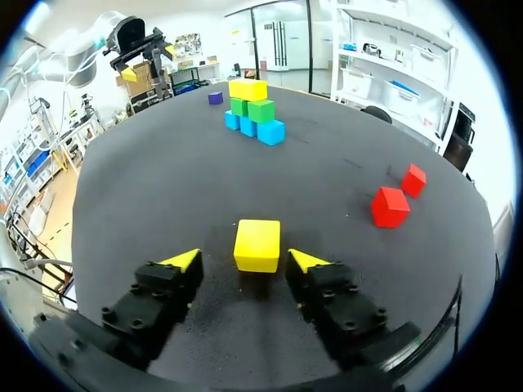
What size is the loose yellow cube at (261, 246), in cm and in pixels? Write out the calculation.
True size ≈ 2.9 cm
Edges: (235, 245), (280, 247)
Apparent size = √((280 − 235)² + (247 − 245)²) = 45 px
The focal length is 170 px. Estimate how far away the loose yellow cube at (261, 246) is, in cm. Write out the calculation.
Distance = focal length × true size / apparent size = 170 × 2.9 / 45 = 11.0 cm
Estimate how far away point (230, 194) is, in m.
0.183
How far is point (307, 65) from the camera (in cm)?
297.4
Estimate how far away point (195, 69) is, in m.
3.314
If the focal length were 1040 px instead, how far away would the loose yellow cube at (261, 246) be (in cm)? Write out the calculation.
Distance = focal length × true size / apparent size = 1040 × 2.9 / 45 = 67.0 cm
